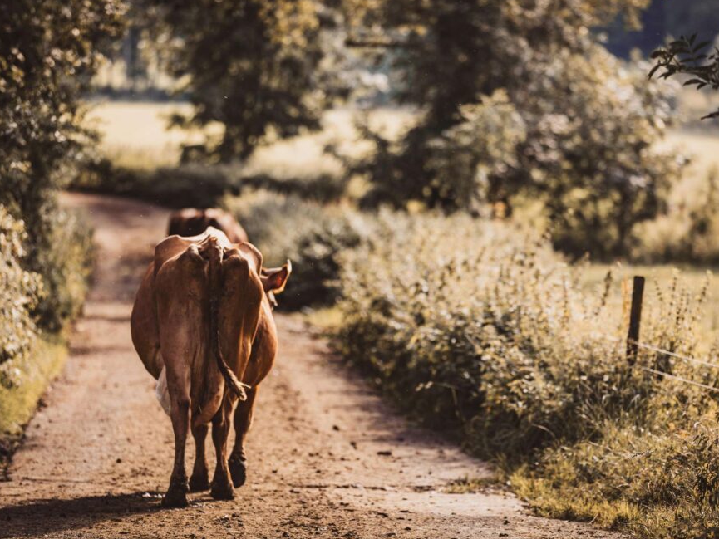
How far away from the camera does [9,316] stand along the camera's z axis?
789 inches

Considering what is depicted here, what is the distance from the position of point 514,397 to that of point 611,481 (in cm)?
416

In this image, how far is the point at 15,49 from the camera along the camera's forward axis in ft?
67.6

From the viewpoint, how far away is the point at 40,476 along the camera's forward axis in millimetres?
16360

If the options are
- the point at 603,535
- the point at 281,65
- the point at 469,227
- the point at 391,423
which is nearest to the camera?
the point at 603,535

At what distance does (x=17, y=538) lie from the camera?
475 inches

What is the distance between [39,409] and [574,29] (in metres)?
33.7

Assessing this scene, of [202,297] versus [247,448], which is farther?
[247,448]

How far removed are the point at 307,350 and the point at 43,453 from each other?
45.4 ft

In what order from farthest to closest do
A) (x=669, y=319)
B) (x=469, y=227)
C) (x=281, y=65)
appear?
(x=281, y=65) → (x=469, y=227) → (x=669, y=319)

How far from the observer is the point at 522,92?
2093 inches

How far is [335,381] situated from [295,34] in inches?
910

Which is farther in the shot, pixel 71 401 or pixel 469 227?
pixel 469 227

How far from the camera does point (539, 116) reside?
5403cm

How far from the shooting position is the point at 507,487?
54.8 ft

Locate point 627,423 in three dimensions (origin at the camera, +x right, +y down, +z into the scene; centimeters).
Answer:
(232, 133, 1676)

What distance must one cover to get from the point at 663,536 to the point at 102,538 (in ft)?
11.9

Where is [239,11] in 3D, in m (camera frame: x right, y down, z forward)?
(-2.18, -4.72, 35.34)

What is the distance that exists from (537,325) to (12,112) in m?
6.19

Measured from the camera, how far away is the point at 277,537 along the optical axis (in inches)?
496

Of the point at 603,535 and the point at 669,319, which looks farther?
the point at 669,319

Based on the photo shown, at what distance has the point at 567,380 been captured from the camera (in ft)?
60.3

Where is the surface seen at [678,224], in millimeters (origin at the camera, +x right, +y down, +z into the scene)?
(9452, -1329, 57299)
